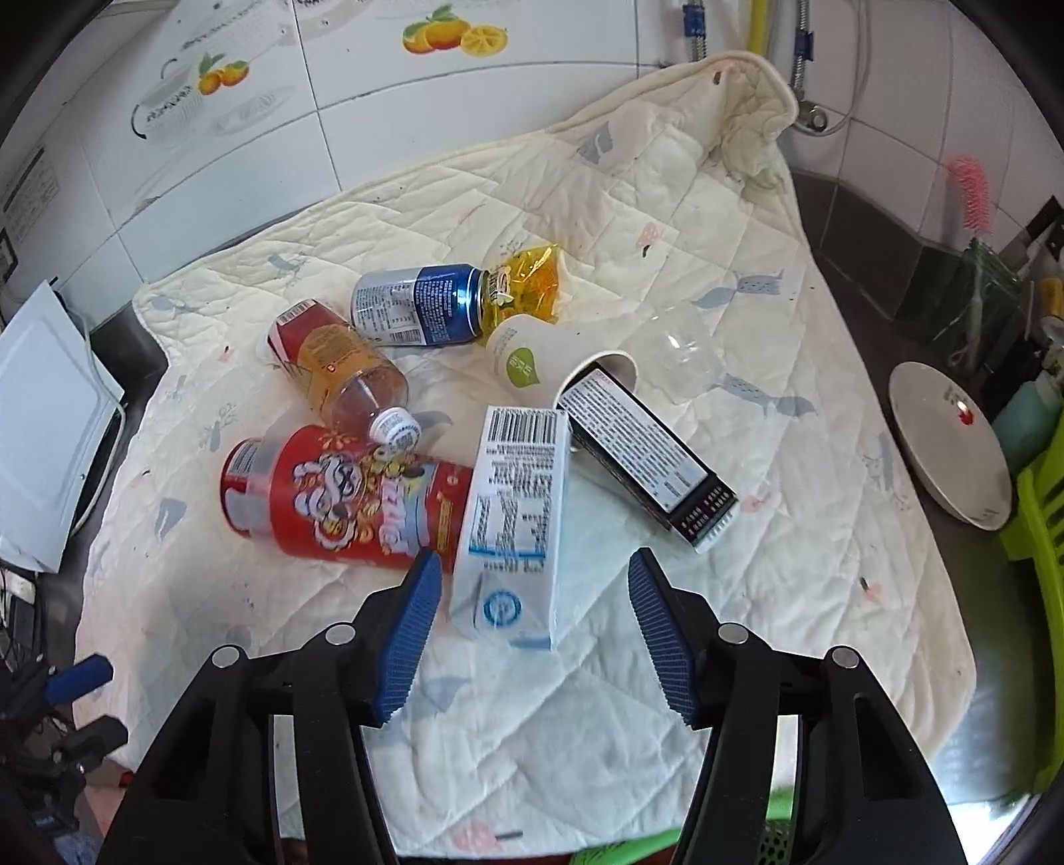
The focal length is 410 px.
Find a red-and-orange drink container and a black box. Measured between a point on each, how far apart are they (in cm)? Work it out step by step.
Red-and-orange drink container: pixel (340, 366), depth ≈ 24.2 cm
Black box: pixel (646, 460), depth ≈ 23.0 cm
Offset across the image ≈ 20.0 cm
Depth offset = 24.2 - 23.0 = 1.2 cm
Distance = √(offset across the image² + depth offset²) = √(20.0² + 1.2²) = 20.0 cm
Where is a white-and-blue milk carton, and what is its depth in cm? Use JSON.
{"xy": [516, 513], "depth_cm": 17.1}
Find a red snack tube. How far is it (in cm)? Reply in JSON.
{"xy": [360, 493], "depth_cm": 18.2}
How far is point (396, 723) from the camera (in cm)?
17.4
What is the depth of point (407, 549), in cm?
18.5
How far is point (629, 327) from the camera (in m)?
0.33
